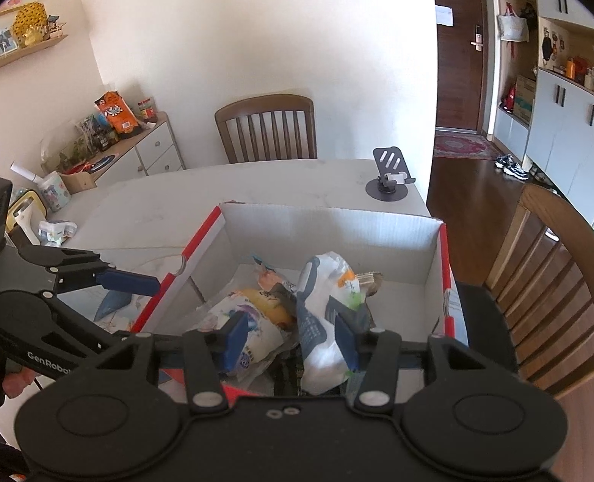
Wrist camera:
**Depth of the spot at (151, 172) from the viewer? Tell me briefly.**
Maybe 1.149 metres.

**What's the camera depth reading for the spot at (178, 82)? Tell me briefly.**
That's 1.113 metres.

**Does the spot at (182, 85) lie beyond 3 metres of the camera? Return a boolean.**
false

